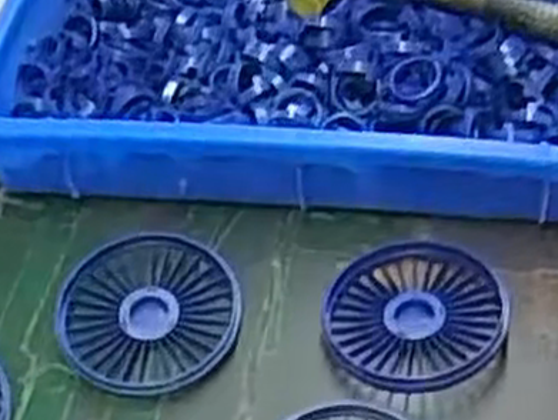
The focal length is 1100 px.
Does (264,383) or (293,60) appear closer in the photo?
(264,383)

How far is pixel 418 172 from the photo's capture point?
54.1 centimetres

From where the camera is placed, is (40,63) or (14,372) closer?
(14,372)

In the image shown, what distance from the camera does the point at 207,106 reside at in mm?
583

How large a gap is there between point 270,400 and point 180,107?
0.16m

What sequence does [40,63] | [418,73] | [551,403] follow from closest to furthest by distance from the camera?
1. [551,403]
2. [418,73]
3. [40,63]

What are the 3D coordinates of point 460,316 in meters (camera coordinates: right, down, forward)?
(0.087, 0.051, 0.525)

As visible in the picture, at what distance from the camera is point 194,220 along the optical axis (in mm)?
589

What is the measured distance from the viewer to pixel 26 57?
618 millimetres

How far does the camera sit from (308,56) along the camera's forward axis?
59.5 cm

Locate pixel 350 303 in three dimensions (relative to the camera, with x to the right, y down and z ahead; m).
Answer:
(0.035, 0.046, 0.543)

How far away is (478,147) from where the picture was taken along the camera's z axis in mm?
525

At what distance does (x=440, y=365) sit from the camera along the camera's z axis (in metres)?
0.51

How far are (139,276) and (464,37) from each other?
0.21m

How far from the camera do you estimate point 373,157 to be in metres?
0.54

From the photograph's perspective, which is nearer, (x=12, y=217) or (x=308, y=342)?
(x=308, y=342)

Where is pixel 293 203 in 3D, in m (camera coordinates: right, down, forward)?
(0.008, -0.003, 0.580)

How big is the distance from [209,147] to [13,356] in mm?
138

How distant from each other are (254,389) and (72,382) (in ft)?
0.28

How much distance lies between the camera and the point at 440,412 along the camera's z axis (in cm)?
51.7

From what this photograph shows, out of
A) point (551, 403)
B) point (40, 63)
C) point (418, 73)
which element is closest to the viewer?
point (551, 403)

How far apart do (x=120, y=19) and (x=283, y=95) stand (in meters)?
0.14

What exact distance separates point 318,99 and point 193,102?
0.07m
